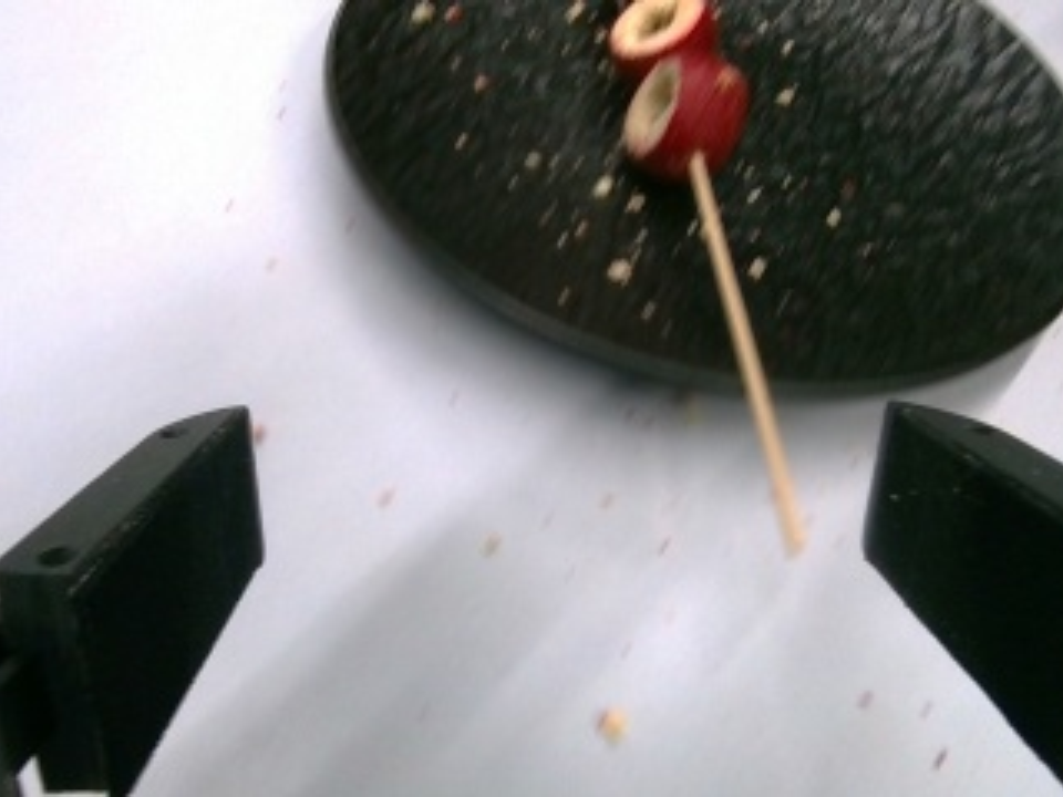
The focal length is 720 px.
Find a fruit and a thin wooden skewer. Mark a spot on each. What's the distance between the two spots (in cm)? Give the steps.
Fruit: at (685, 114), depth ≈ 17.4 cm
Thin wooden skewer: at (739, 327), depth ≈ 15.6 cm
Offset in the image plane ≈ 5.4 cm
Depth offset = 17.4 - 15.6 = 1.8 cm
Straight-line distance = √(offset in the image plane² + depth offset²) = √(5.4² + 1.8²) = 5.7 cm
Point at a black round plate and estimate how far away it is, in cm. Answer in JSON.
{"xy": [905, 184], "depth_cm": 19.7}
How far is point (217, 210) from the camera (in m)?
0.188
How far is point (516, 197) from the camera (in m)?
0.180
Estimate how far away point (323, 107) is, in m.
0.211
